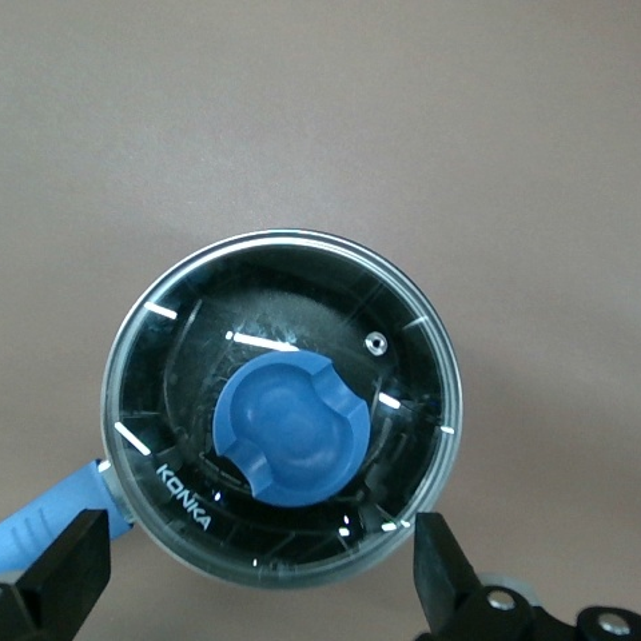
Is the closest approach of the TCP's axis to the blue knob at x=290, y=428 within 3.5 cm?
Yes.
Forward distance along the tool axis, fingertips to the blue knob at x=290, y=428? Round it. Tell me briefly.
Around 4 cm to go.
